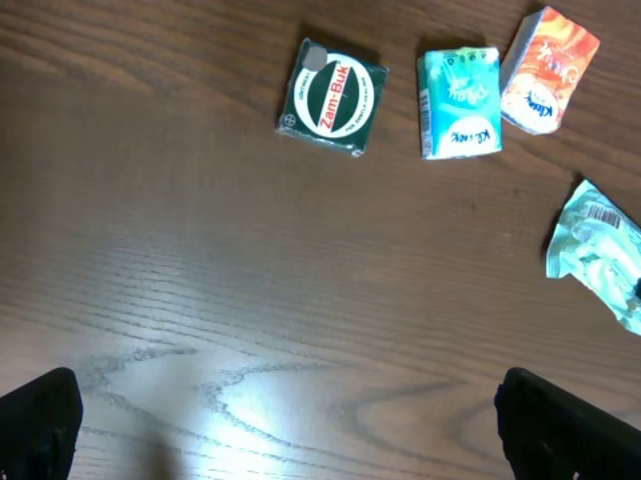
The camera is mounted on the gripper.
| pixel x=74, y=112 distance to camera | 29 centimetres. |
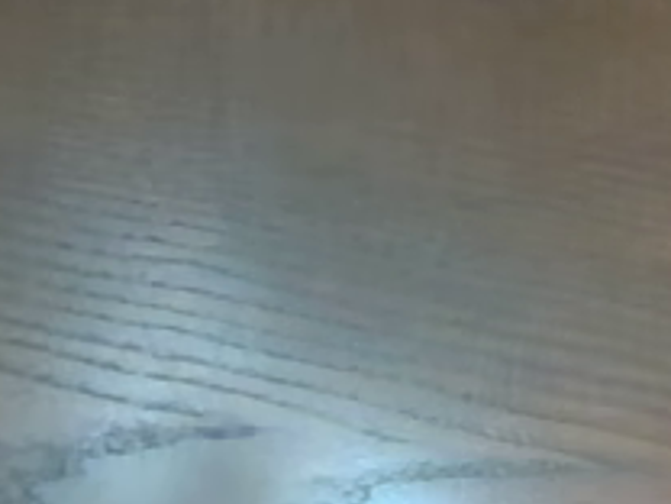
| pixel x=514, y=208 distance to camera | 33 centimetres. |
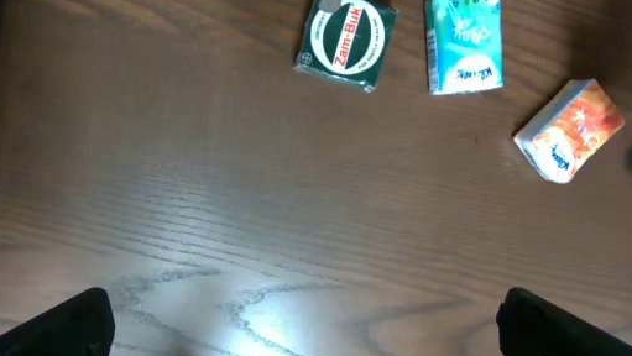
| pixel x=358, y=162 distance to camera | 33 centimetres. |
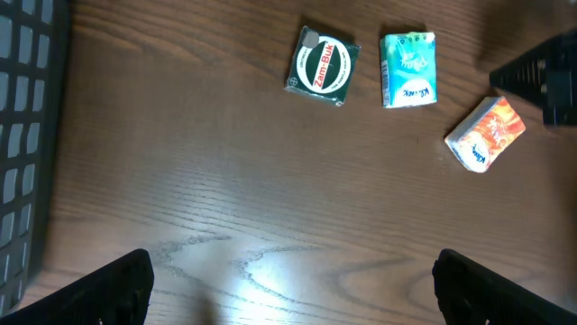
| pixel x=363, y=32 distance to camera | 32 centimetres. |
